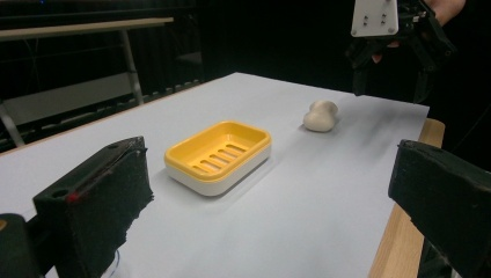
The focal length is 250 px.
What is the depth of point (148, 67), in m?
2.178
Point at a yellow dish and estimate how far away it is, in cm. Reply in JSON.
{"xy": [218, 155], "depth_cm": 35.3}
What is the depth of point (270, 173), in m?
0.332
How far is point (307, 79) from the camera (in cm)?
83.0
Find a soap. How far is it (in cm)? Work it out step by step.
Pixel: (320, 116)
Opposite edges: (308, 111), (336, 121)
Apparent span = √((336 − 308)² + (121 − 111)²) = 30 px
Real span ≈ 5.1 cm
Depth = focal length × real span ÷ apparent span = 250 × 5.1 ÷ 30 = 42.5 cm
